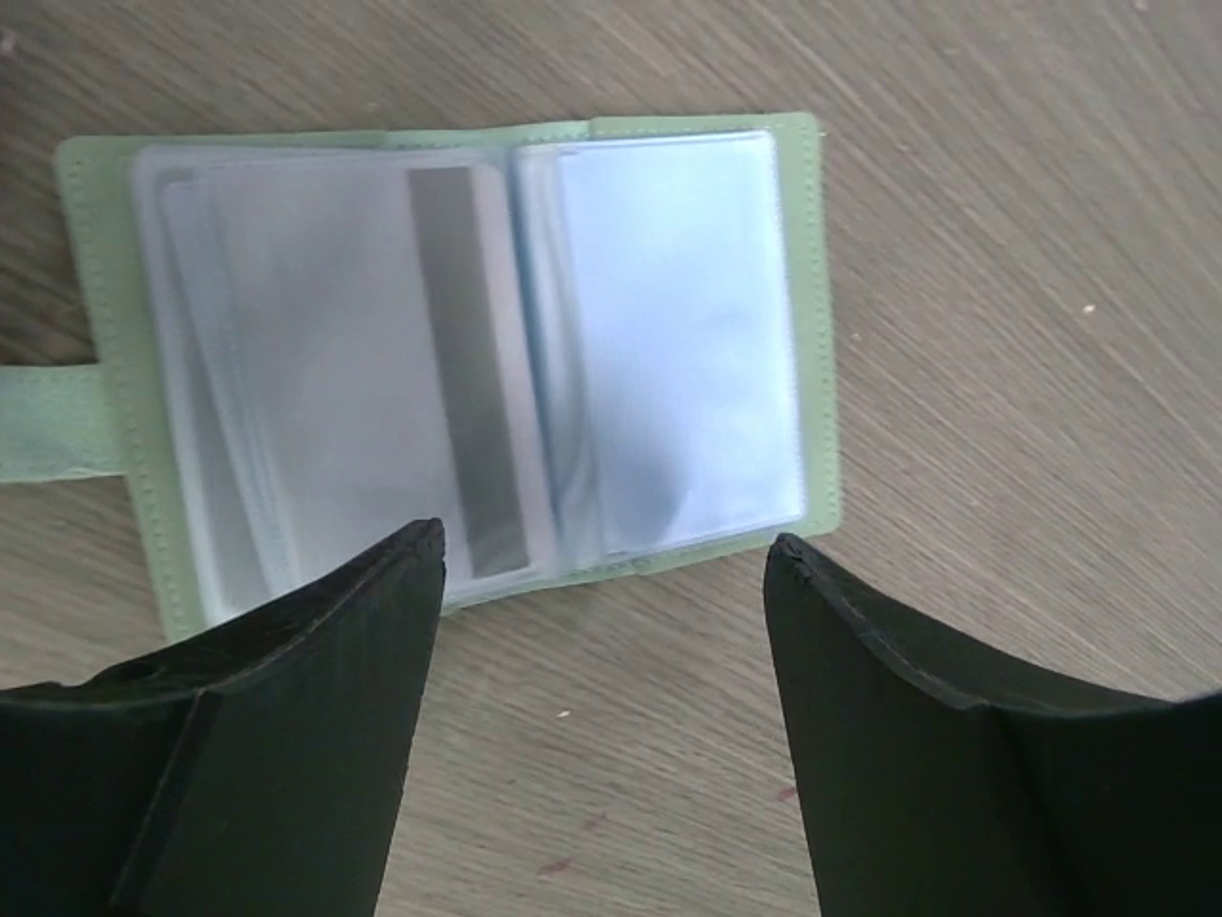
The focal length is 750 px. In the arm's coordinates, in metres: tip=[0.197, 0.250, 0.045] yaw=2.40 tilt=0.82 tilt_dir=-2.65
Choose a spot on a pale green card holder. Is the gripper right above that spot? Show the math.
Pale green card holder: pixel (73, 421)
Spot straight below the gripper: (559, 519)
Error right in the image ≈ -0.097 m
Error up in the image ≈ 0.025 m
Image right, in the arm's axes = (cos(yaw), sin(yaw)) = (cos(2.40), sin(2.40)) = (-0.737, 0.675)
Image up, in the arm's axes = (-sin(yaw), cos(yaw)) = (-0.675, -0.737)
Move = error right × image right + error up × image up = -0.097 × (-0.737, 0.675) + 0.025 × (-0.675, -0.737) = (0.055, -0.084) m
Target = tip + move = (0.197, 0.250) + (0.055, -0.084) = (0.252, 0.166) m
Distance to move = √(0.055² + (-0.084)²) = 0.100 m
Lined up (within 0.02 m)? 0.100 ≥ 0.02, so no
